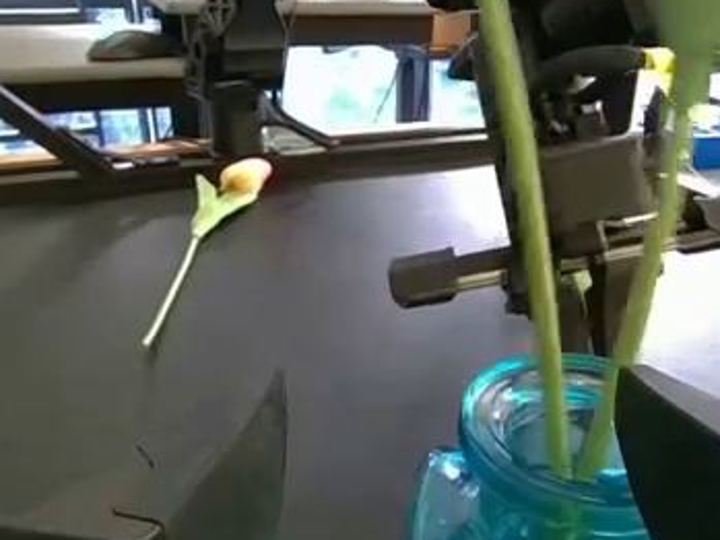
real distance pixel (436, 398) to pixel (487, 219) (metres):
0.27
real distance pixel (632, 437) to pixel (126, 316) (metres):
0.39
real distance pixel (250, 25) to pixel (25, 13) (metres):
2.80
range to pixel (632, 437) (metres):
0.10
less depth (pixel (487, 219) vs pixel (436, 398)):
pixel (436, 398)
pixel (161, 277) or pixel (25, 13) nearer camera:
pixel (161, 277)
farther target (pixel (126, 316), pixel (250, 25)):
pixel (250, 25)
